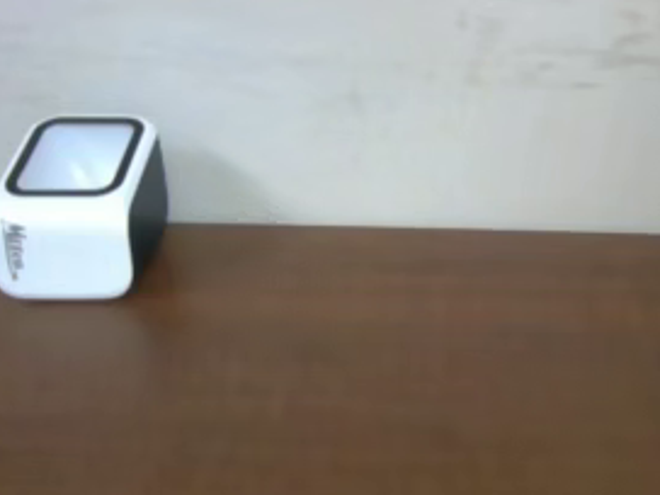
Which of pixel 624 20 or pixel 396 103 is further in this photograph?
pixel 396 103

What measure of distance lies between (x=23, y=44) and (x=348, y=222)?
0.266 m

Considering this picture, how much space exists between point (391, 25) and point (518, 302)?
0.222 m

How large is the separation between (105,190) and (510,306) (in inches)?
10.77

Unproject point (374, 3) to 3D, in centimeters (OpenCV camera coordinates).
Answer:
(3.5, -17.2, 58.1)

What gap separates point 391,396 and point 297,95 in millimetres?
279

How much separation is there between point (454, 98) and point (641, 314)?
0.218 meters

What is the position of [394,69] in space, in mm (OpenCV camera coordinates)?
(50, -131, 596)

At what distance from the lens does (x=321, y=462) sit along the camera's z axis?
380mm

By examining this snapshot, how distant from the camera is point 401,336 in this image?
0.484m

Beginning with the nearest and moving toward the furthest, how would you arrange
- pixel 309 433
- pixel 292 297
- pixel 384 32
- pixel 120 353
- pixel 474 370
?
pixel 309 433 → pixel 474 370 → pixel 120 353 → pixel 292 297 → pixel 384 32

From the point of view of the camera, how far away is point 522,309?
50.2 centimetres

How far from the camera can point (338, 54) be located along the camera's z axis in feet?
1.968

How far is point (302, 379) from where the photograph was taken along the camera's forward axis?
44.7 cm

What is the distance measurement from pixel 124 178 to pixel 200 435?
0.216m

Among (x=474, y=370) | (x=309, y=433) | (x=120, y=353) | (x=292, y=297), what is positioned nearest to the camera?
(x=309, y=433)

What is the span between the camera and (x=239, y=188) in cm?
65.7

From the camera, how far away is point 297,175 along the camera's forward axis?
643 mm

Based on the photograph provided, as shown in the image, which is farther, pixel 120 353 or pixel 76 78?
pixel 76 78

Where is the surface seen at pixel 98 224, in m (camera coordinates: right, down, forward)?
(-0.140, -0.013, 0.532)

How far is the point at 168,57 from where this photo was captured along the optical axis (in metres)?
0.625

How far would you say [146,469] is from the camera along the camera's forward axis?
0.388 m

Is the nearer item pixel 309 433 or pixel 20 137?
pixel 309 433
